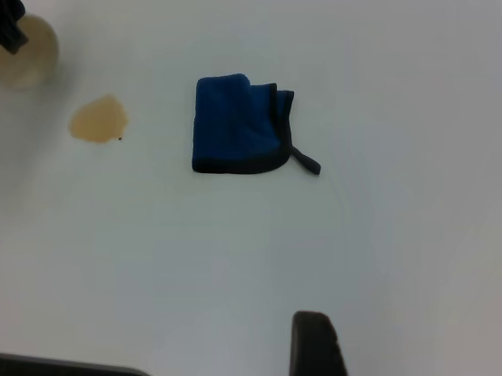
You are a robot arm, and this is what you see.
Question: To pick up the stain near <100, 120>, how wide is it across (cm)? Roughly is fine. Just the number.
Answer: 6

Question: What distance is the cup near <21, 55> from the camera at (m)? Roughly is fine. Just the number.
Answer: 0.62

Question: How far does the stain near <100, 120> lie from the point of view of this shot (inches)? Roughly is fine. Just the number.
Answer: 24

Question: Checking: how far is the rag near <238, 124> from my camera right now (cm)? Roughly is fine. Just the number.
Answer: 59

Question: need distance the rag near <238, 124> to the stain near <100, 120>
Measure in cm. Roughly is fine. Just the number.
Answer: 15

